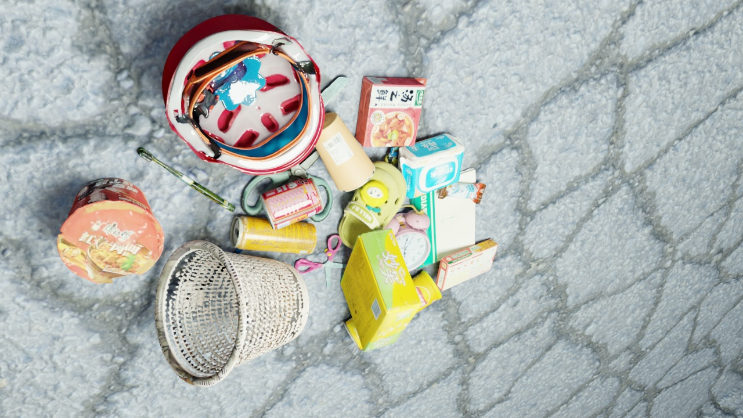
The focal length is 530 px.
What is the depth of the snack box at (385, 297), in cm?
100.0
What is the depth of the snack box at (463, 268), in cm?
118.6
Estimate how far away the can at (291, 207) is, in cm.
90.6
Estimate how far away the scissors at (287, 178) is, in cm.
94.2
